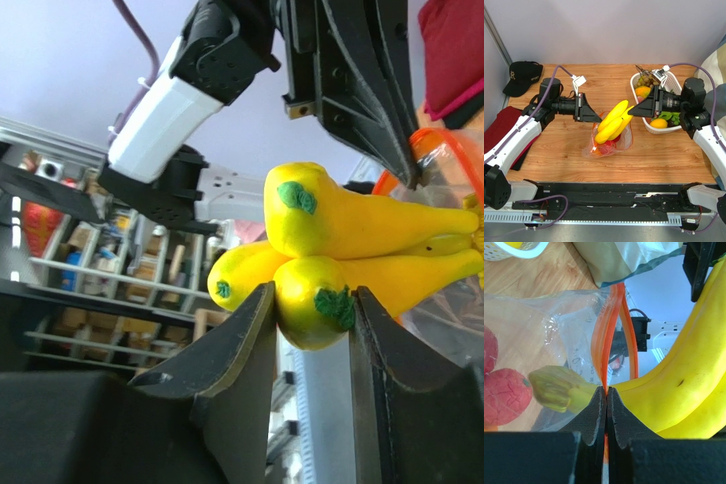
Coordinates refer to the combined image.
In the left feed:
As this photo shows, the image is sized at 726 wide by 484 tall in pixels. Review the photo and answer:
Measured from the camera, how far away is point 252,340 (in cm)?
9.5

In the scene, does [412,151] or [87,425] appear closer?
[87,425]

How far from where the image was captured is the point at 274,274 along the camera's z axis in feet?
0.497

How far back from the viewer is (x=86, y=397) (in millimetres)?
37

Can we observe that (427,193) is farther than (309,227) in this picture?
Yes

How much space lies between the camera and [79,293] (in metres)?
4.744

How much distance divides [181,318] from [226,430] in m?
4.799

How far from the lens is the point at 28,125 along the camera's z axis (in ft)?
2.873

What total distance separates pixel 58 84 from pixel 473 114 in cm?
69.9

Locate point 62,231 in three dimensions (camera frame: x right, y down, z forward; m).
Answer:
(-1.765, -0.106, 4.685)

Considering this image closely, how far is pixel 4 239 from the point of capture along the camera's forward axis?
485.4 centimetres

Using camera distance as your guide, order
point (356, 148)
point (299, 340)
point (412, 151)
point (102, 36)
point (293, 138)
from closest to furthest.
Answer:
1. point (299, 340)
2. point (412, 151)
3. point (356, 148)
4. point (102, 36)
5. point (293, 138)

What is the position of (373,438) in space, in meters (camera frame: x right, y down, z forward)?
(0.025, 0.037, 0.078)

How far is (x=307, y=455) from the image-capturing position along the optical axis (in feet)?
2.635

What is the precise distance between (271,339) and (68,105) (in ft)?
2.728

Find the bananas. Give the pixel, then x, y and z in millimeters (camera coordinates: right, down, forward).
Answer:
[362, 237], at (46, -2, 158)

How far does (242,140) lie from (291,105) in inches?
24.48

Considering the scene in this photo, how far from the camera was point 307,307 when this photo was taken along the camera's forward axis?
0.128 metres
